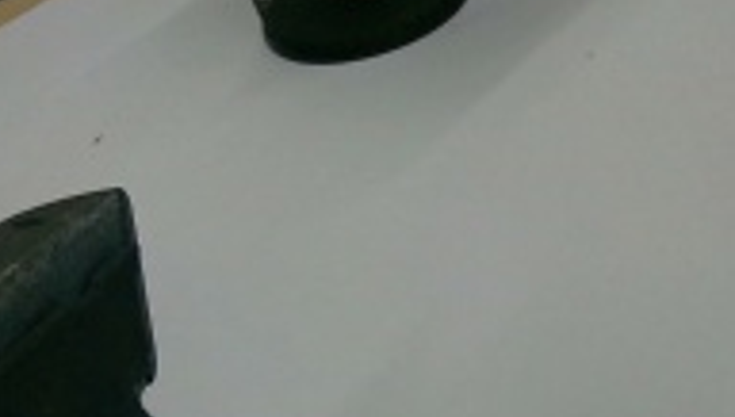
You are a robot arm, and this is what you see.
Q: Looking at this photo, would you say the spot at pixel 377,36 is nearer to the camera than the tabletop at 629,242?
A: no
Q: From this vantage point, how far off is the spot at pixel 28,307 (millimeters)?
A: 76 mm
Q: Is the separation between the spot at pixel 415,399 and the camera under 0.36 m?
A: yes
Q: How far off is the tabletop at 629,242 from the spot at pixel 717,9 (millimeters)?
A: 115 mm
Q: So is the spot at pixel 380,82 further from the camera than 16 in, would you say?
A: no
